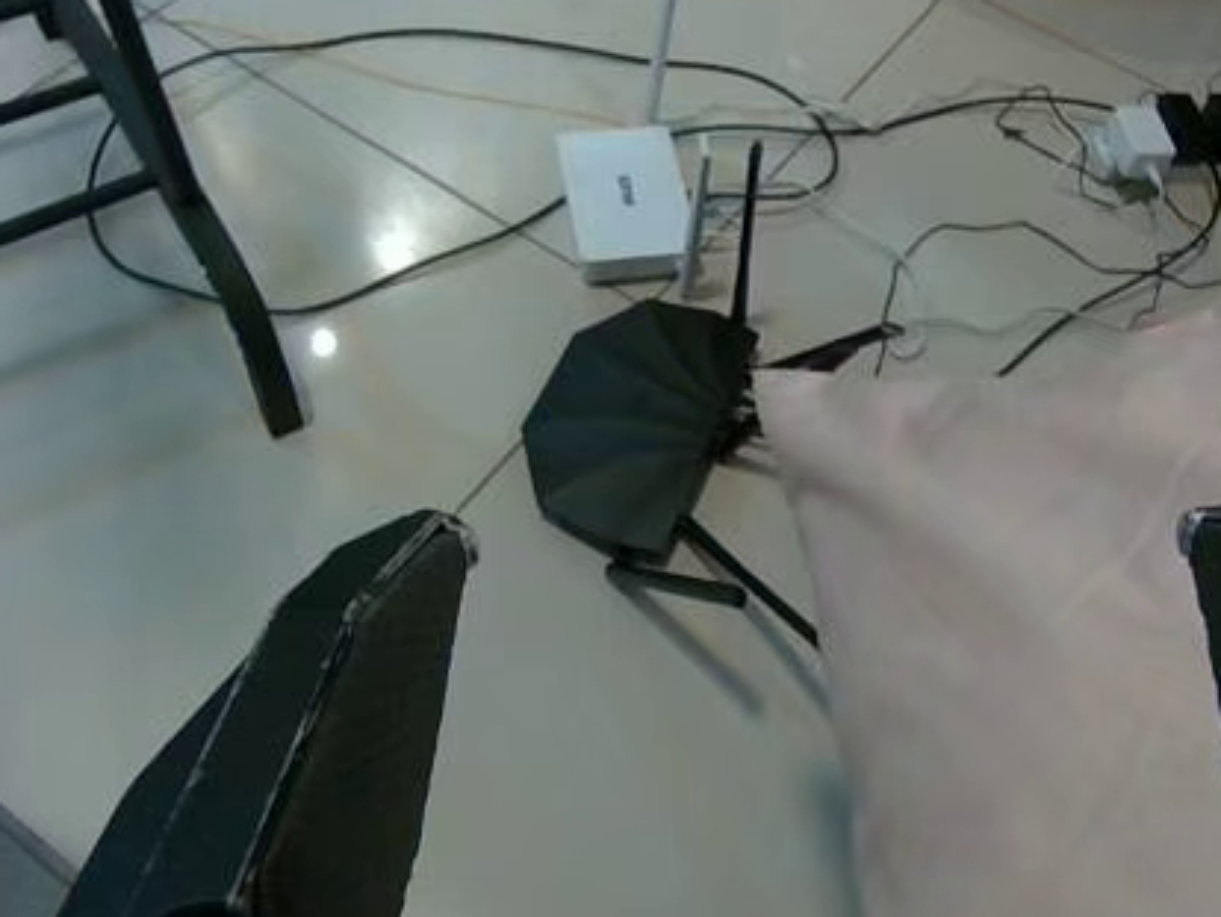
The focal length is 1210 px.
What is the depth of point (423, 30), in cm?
114.5
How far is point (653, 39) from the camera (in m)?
1.169
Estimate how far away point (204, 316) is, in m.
0.945
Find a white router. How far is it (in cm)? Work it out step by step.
Location: (626, 190)
Edge pixels: (561, 137), (667, 131)
Span in the image = sqrt((667 - 561)^2 + (137 - 131)^2) = 106 px
Physical span: about 9.2 cm
Distance from the camera = focal length * physical span / span in the image = 1210 * 9.2 / 106 = 105.0 cm
